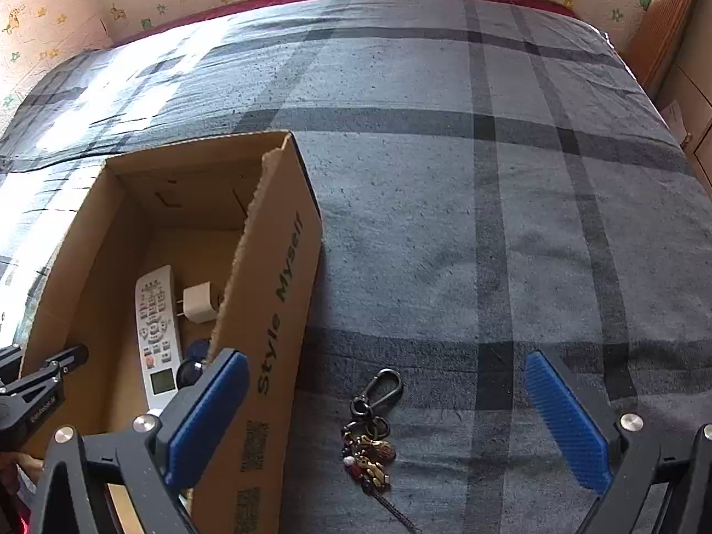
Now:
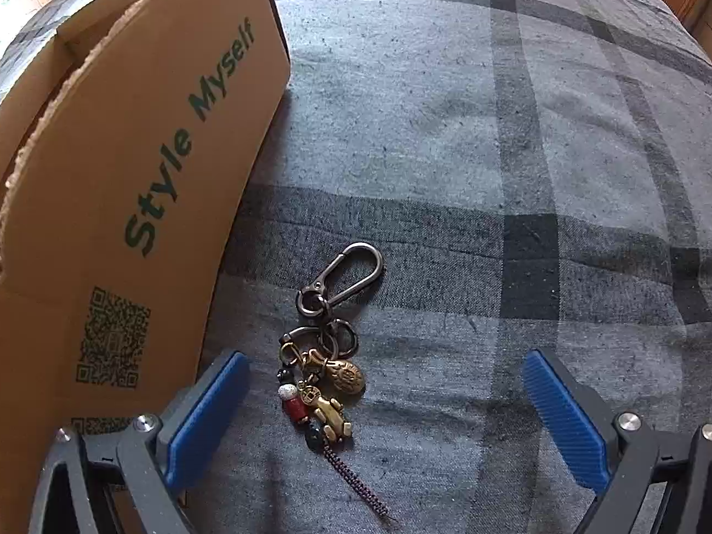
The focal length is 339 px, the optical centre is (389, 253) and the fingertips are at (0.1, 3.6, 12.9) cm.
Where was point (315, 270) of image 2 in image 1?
[360, 387]
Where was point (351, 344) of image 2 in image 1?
[385, 430]
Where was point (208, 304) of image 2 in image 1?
[290, 408]
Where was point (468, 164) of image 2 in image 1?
[455, 306]
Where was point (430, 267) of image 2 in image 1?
[432, 382]
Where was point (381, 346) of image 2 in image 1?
[404, 430]
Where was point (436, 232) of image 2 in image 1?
[435, 359]
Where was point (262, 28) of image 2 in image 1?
[307, 214]
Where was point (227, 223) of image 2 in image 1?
[297, 358]
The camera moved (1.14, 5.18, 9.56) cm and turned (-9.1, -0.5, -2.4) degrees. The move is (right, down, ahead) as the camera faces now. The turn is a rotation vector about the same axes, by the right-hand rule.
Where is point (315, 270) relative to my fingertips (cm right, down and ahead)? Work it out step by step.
In image 1: (360, 387)
Lens distortion: too large to triangulate
Depth ~ 15.6 cm
Right of the camera = (x - centre x) * depth / focal length = (315 - 389) * 15.6 / 339 = -3.4 cm
Down from the camera = (y - centre y) * depth / focal length = (270 - 253) * 15.6 / 339 = 0.8 cm
From the fingertips = (right, down, depth) - fingertips = (-3.4, 0.8, 15.6) - (0.1, 3.6, 12.9) = (-3.5, -2.8, 2.7) cm
If I closed now, would that point be between the fingertips? no
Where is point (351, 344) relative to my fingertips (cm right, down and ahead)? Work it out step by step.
In image 1: (385, 430)
Lens distortion: large, but it mostly cancels out here
Without the rotation = (385, 430) rotated by (9.1, 0.5, 2.4) degrees = (382, 366)
Disparity in x = 382 - 351 = 31 px
Pixels from centre = 382 - 389 = -7 px
Depth = (focal length * move right - pixels from centre * move ahead) / disparity = (339 * 1.14 - (-7) * 9.56) / 31 = (386.46 - (-66.92)) / 31 = 453.38 / 31 = 14.6 cm
Right of the camera = (x - centre x) * depth / focal length = (351 - 389) * 14.6 / 339 = -1.6 cm
Down from the camera = (y - centre y) * depth / focal length = (344 - 253) * 14.6 / 339 = 3.9 cm
From the fingertips = (right, down, depth) - fingertips = (-1.6, 3.9, 14.6) - (0.1, 3.6, 12.9) = (-1.7, 0.3, 1.7) cm
If I closed now, would that point be between the fingertips? no
